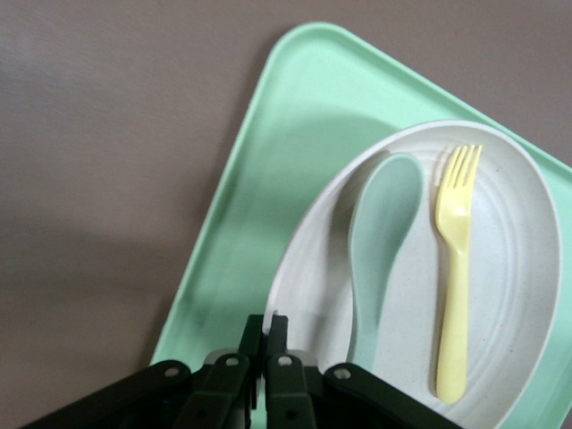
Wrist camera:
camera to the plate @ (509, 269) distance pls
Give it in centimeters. 22.2
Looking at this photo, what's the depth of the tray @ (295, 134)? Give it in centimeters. 21.0
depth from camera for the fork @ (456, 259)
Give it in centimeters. 20.5
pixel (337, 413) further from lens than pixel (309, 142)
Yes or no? no
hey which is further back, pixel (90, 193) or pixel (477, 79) pixel (477, 79)
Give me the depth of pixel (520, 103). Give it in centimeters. 25.5
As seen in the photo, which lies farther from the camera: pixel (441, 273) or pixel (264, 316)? pixel (441, 273)
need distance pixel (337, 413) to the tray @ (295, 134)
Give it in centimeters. 15.2
